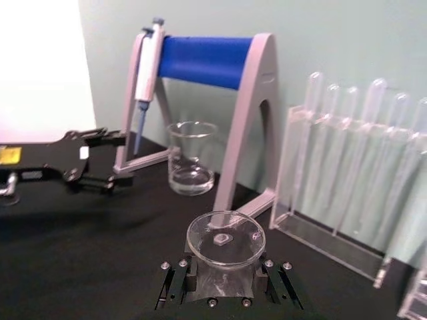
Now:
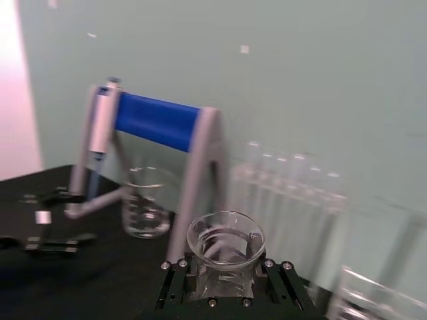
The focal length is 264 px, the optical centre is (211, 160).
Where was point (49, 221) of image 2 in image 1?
[87, 156]
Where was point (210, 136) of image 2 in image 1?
[263, 68]
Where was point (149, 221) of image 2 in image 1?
[192, 178]
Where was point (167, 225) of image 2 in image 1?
[210, 183]
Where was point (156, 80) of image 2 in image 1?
[203, 25]
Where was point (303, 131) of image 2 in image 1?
[382, 60]
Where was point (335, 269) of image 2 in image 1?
[417, 234]
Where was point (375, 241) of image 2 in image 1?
out of view
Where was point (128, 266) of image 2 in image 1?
[171, 218]
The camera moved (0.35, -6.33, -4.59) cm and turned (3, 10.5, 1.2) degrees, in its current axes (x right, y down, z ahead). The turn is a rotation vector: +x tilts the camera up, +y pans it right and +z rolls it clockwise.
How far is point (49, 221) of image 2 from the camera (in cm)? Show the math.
Match in image 1: (87, 156)
Lens distortion: small
Corrected for the turn = (87, 156) rotated by (-3, -10.5, -1.2) degrees = (22, 174)
Shift in y = 174 - 221 = -47 px
Pixels from centre = 174 - 160 = 14 px
Depth = (focal length * move down - pixels from centre * move ahead) / shift = (264 * (-6.33) - 14 * (-4.59)) / (-47) = (-1671.12 - (-64.26)) / (-47) = -1606.86 / (-47) = 34.2 cm
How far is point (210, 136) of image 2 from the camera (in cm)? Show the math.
Match in image 1: (263, 68)
Lens distortion: small
Corrected for the turn = (263, 68) rotated by (-3, -10.5, -1.2) degrees = (212, 84)
Shift in y = 84 - 136 = -52 px
Pixels from centre = 84 - 160 = -76 px
Depth = (focal length * move down - pixels from centre * move ahead) / shift = (264 * (-6.33) - (-76) * (-4.59)) / (-52) = (-1671.12 - 348.84) / (-52) = -2019.96 / (-52) = 38.8 cm
